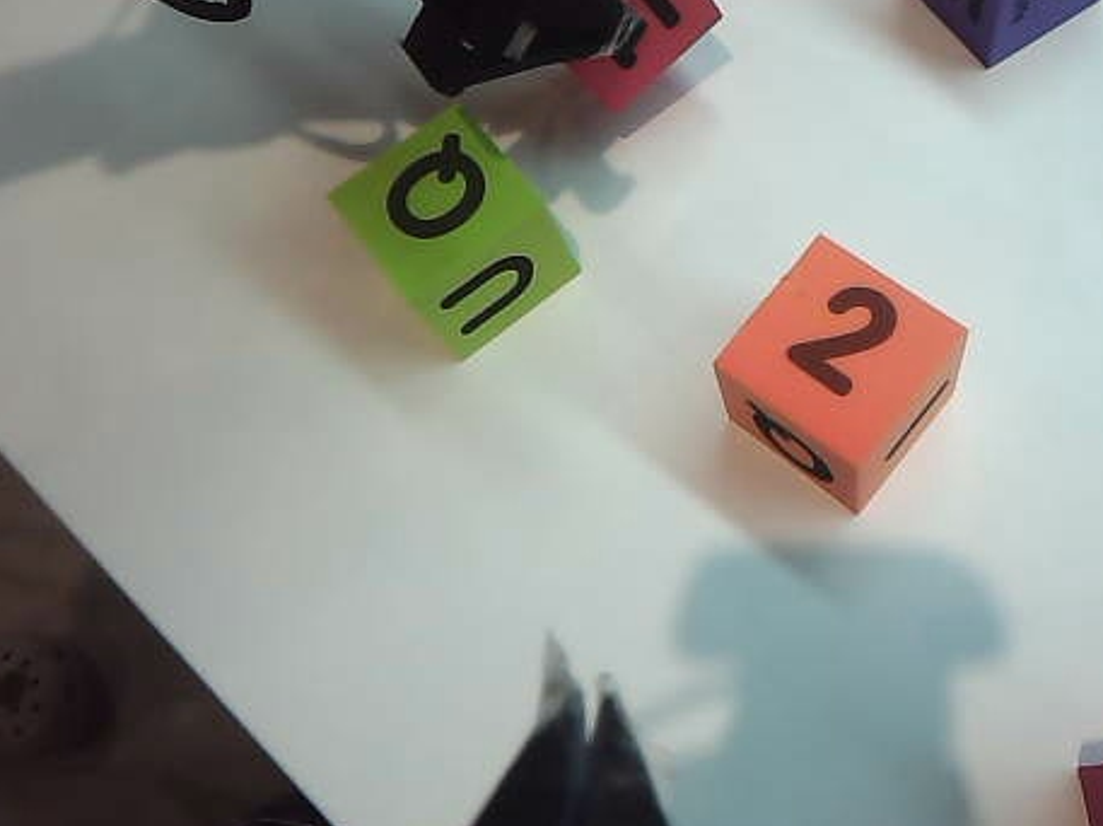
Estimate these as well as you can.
(1) After the lime-green block at (464,235) and the orange block at (838,370) trade places, the lime-green block at (464,235) ends up on which side of where it started in the image, left or right?
Solution: Right.
(2) Hit the orange block at (838,370) sideways toward the farthest side edge of the frame. Which way is that, left or right?
Solution: Left.
